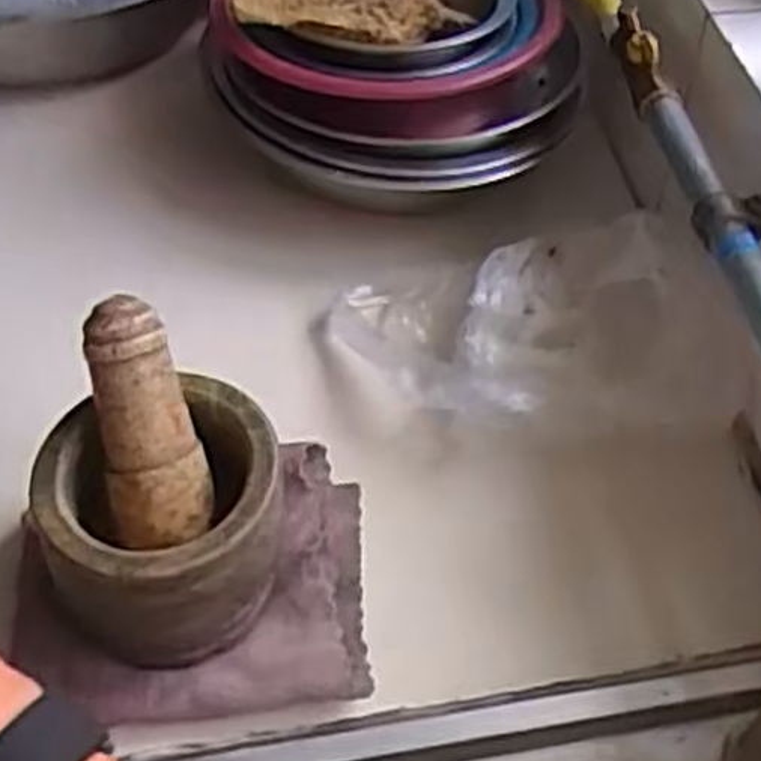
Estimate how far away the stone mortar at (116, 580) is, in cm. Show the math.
Opposite edges: (179, 373), (177, 667)
Physical size: about 13.6 cm
Apparent size = sqrt((179 - 177)^2 + (667 - 373)^2) = 294 px
Focal length: about 1090 px
Depth = focal length * physical size / apparent size = 1090 * 13.6 / 294 = 50.4 cm
